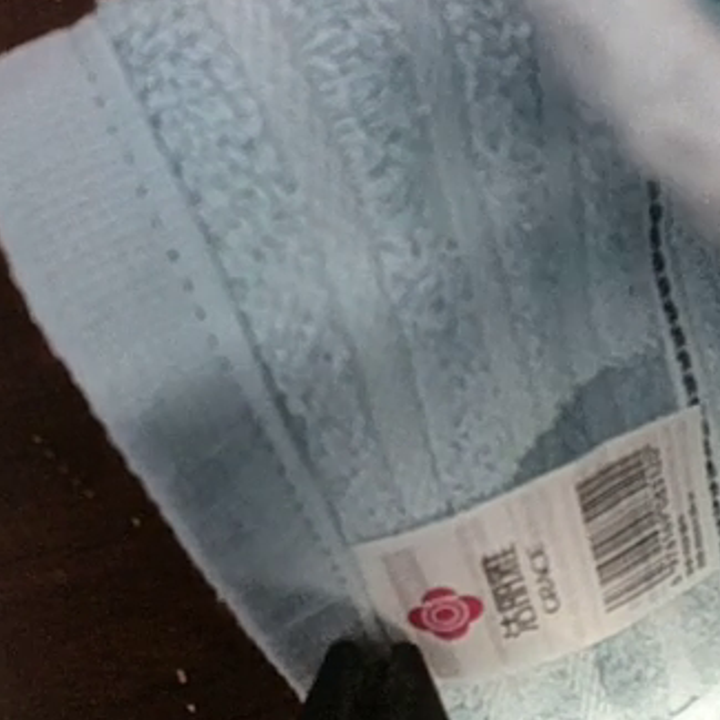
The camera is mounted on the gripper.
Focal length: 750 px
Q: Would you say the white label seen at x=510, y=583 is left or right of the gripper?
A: Right
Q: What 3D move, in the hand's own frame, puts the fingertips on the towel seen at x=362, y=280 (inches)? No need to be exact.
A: 0 inches to the left; 2 inches up; 1 inch forward
